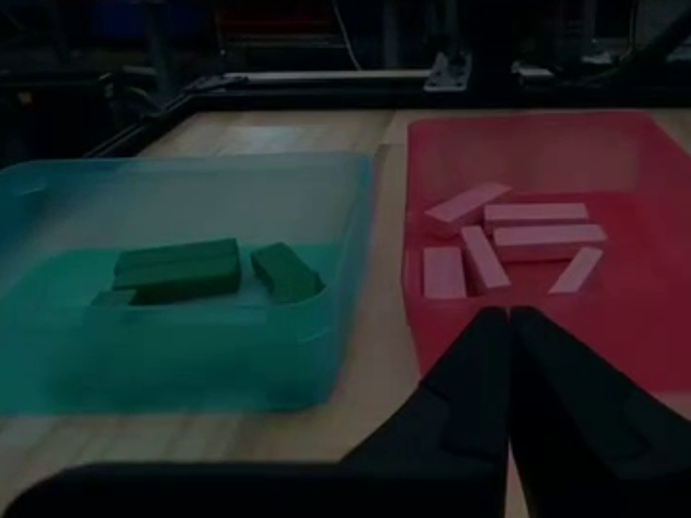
[request] I'd like the distance from the camera to the spot at <359, 83>. [inches] Answer in a sentence.
[reply] Measured from the camera, the spot at <359, 83> is 31.7 in away.
[request] Depth difference? the spot at <112, 175> vs. the spot at <71, 352>. [inches] Answer in a sentence.
[reply] The additional distance from the camera to the spot at <112, 175>, beyond the spot at <71, 352>, is 6.2 in.
[request] Compare the depth of the spot at <438, 221> and the spot at <204, 396>; which is closer to the camera? Answer in a sentence.
[reply] The spot at <438, 221> and the spot at <204, 396> differ in depth, and the closer of them is the spot at <204, 396>.
